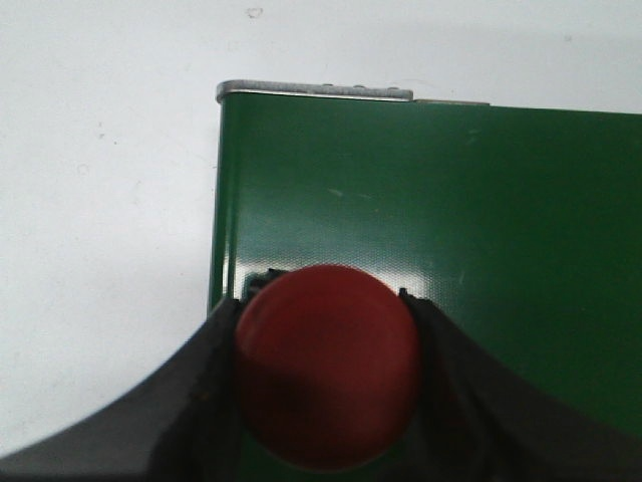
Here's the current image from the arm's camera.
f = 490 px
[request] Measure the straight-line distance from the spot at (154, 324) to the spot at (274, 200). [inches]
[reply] approximately 4.2 in
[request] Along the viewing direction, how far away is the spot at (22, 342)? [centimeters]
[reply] approximately 24.7 cm
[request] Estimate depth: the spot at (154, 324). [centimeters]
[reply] approximately 25.1 cm
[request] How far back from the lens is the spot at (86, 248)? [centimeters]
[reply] approximately 25.5 cm
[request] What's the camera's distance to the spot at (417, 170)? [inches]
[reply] approximately 7.9 in
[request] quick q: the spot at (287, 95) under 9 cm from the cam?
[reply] nope
